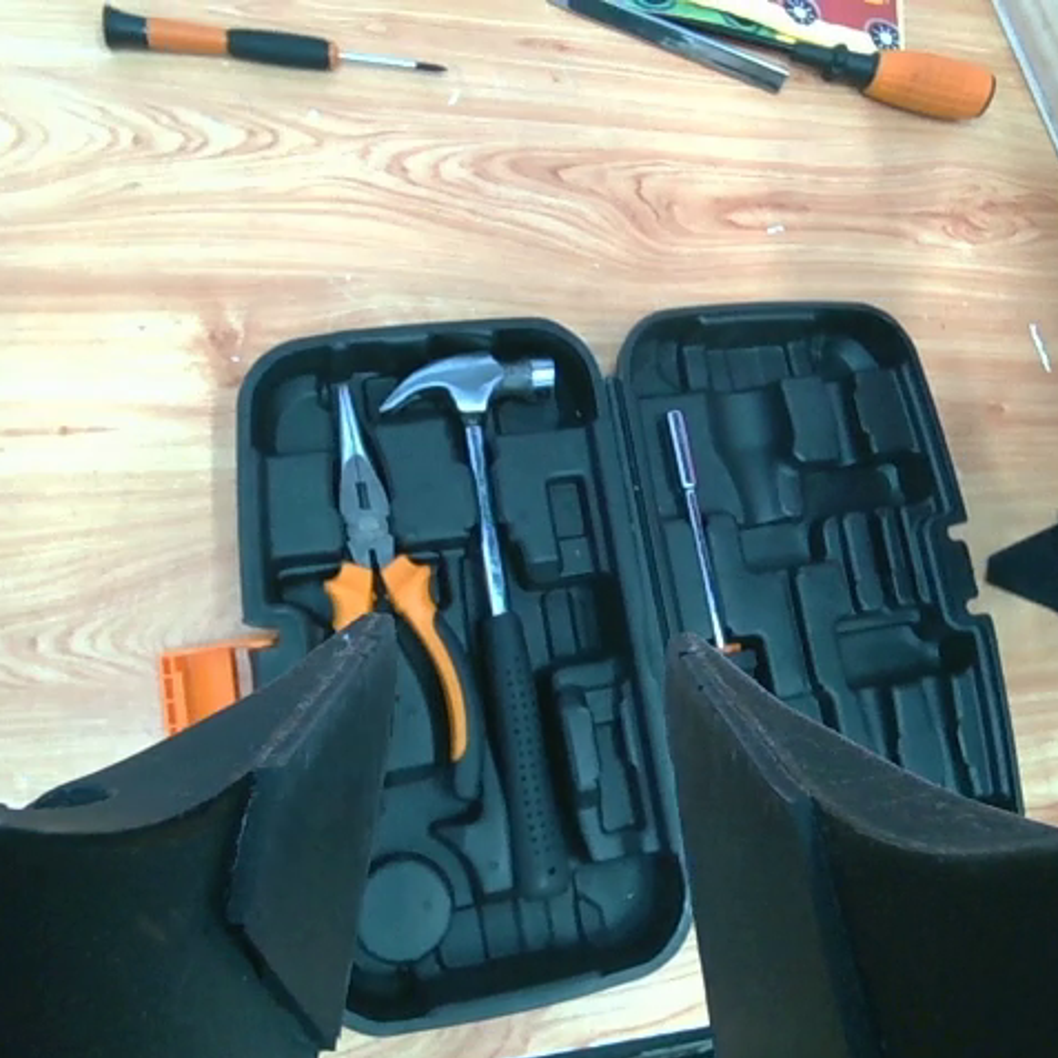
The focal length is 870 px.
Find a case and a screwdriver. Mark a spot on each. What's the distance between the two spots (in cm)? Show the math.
Case: pixel (832, 500), depth: about 38.5 cm
Screwdriver: pixel (127, 32), depth: about 35.5 cm
Offset in the image plane: about 35.8 cm
Depth offset = 38.5 - 35.5 = 3.0 cm
Distance = sqrt(offset in the image plane^2 + depth offset^2) = sqrt(35.8^2 + 3.0^2) = 35.9 cm
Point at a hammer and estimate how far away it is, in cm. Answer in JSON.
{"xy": [477, 378], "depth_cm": 34.5}
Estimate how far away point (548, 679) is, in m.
0.338
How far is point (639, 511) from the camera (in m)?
0.352
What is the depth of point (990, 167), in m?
0.462
